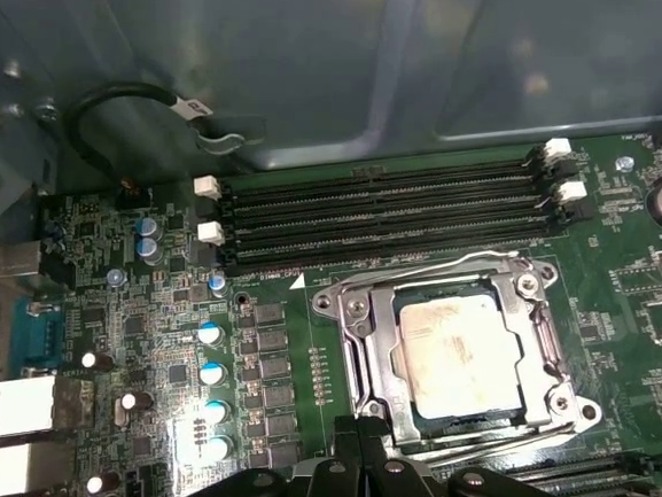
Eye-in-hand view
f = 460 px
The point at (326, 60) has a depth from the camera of 152 mm.
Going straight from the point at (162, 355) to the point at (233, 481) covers 82 mm.
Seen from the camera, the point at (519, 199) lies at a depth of 200 mm.
